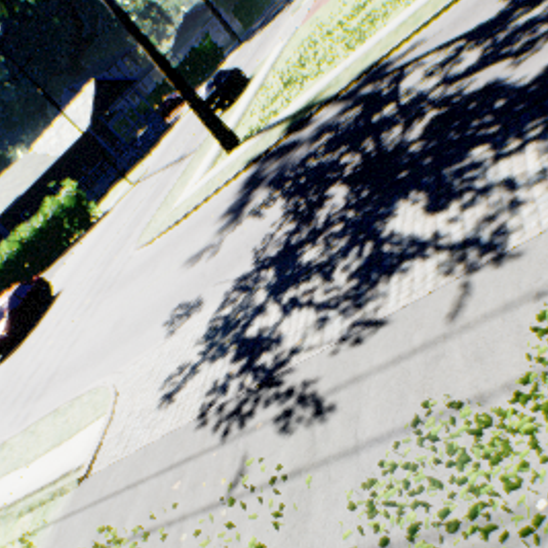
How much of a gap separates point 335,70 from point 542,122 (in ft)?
45.8

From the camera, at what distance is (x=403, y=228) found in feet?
30.7

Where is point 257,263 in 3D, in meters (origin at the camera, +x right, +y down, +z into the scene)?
(-0.32, -0.11, 13.08)

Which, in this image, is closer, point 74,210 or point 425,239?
point 425,239

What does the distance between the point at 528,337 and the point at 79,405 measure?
11.0m

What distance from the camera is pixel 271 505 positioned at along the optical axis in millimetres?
6542

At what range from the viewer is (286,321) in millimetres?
9854

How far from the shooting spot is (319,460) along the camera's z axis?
21.6ft

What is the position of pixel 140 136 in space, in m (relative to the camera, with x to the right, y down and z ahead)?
(-11.80, -11.58, 61.63)

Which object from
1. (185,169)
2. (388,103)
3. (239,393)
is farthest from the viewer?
(185,169)

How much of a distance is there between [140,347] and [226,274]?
261cm

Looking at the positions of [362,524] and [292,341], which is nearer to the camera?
[362,524]

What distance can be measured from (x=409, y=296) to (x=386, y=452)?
8.24 feet

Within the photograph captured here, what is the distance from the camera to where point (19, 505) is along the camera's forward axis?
12036 mm

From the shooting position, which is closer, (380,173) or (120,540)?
(120,540)

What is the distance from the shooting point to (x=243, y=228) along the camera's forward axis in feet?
52.4

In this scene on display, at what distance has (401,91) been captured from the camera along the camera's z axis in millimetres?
15102

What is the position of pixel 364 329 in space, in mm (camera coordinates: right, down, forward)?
(1114, 724, 8093)

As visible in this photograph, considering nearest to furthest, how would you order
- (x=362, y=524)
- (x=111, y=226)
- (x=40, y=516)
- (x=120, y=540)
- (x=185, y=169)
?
1. (x=362, y=524)
2. (x=120, y=540)
3. (x=40, y=516)
4. (x=185, y=169)
5. (x=111, y=226)

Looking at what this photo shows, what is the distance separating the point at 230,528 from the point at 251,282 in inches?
247

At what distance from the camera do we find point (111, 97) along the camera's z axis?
61446mm

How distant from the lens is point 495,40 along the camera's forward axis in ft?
42.8

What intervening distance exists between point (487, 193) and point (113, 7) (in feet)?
62.2
